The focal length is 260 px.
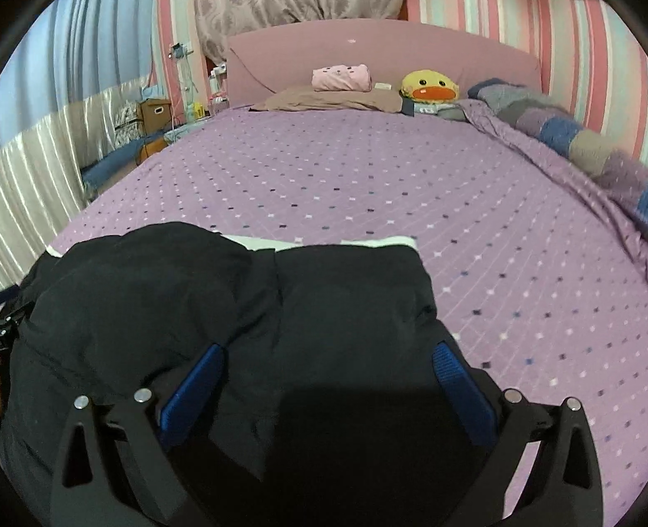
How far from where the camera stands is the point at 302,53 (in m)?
1.079

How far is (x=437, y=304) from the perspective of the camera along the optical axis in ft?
0.683

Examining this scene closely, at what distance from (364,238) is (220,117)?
1.144m

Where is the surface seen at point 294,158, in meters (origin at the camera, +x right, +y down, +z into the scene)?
(-0.060, -0.216, 0.494)

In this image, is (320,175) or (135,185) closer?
(320,175)

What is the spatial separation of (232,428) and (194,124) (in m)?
1.803

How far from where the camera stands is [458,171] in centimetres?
43.3

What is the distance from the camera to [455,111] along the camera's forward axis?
2.947 feet

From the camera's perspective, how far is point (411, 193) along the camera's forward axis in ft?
1.185

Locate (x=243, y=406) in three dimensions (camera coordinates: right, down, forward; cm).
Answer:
(-4.0, 7.0, 10.8)

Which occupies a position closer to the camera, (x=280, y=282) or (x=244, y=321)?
(x=244, y=321)

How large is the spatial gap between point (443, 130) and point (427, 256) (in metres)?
0.706

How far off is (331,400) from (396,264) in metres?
0.098

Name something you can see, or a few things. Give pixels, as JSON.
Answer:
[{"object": "patchwork quilt", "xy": [575, 139]}]

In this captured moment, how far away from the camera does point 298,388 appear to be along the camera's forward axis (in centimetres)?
11.4

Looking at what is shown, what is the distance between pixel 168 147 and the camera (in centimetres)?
77.3

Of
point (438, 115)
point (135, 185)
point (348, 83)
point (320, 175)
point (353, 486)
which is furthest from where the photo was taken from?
point (348, 83)

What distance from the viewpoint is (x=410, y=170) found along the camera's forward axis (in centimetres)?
42.7
